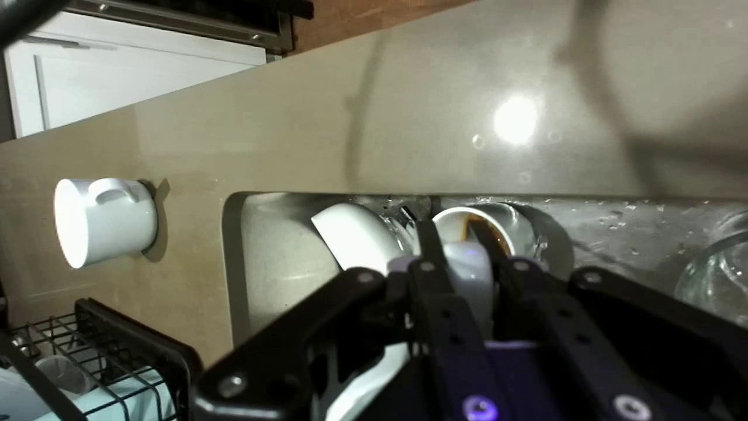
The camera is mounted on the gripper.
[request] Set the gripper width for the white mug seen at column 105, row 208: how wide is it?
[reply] approx. 10cm
